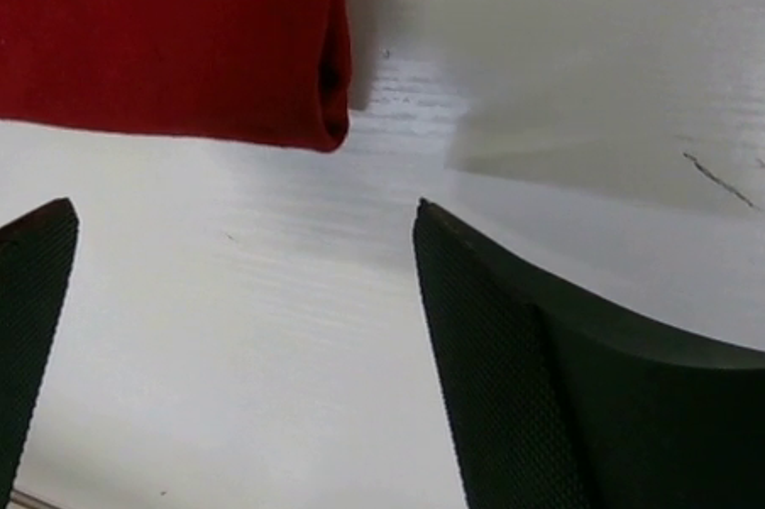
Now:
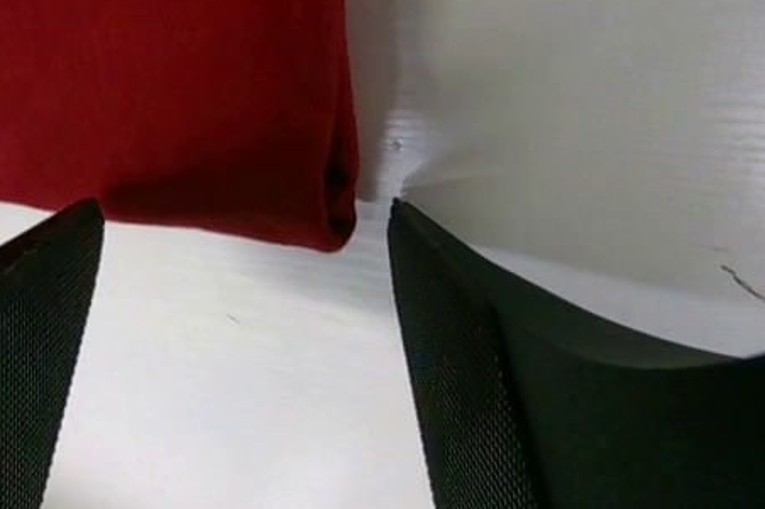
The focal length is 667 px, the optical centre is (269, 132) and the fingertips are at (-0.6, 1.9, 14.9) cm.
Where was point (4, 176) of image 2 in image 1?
[16, 94]
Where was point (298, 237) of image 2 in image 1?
[295, 139]
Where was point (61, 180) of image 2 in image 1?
[71, 92]
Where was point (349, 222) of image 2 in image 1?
[342, 126]
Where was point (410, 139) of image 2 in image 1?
[399, 47]
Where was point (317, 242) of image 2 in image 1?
[313, 143]
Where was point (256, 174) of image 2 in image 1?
[255, 75]
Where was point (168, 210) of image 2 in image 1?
[172, 120]
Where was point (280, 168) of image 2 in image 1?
[278, 67]
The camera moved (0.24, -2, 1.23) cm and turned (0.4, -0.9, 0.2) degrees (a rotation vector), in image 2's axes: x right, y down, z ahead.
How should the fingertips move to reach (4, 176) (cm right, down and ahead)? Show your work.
Same point in image 1: (16, 94)
Lens distortion: small
Corrected for the turn = (16, 94) rotated by (-0.4, 0.9, -0.2) degrees = (28, 100)
Shift in y = 100 - 176 = -76 px
Pixels from centre = 100 - 132 = -32 px
Depth = (focal length * move down - pixels from centre * move ahead) / shift = (667 * (-2) - (-32) * 1.23) / (-76) = (-1334 - (-39.36)) / (-76) = -1294.64 / (-76) = 17.0 cm
Right of the camera = (x - centre x) * depth / focal length = (4 - 269) * 17.0 / 667 = -6.8 cm
Down from the camera = (y - centre y) * depth / focal length = (176 - 132) * 17.0 / 667 = 1.1 cm
Offset = (right, down, depth) - fingertips = (-6.8, 1.1, 17.0) - (-0.6, 1.9, 14.9) = (-6.2, -0.8, 2.1) cm
Between the fingers? no
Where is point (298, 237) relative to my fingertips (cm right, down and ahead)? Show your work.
Same point in image 1: (295, 139)
Lens distortion: small
Corrected for the turn = (295, 139) rotated by (-0.4, 0.9, -0.2) degrees = (306, 144)
Shift in y = 144 - 237 = -93 px
Pixels from centre = 144 - 132 = 12 px
Depth = (focal length * move down - pixels from centre * move ahead) / shift = (667 * (-2) - 12 * 1.23) / (-93) = (-1334 - 14.76) / (-93) = -1348.76 / (-93) = 14.5 cm
Right of the camera = (x - centre x) * depth / focal length = (298 - 269) * 14.5 / 667 = 0.6 cm
Down from the camera = (y - centre y) * depth / focal length = (237 - 132) * 14.5 / 667 = 2.3 cm
Offset = (right, down, depth) - fingertips = (0.6, 2.3, 14.5) - (-0.6, 1.9, 14.9) = (1.2, 0.4, -0.4) cm
Between the fingers? yes
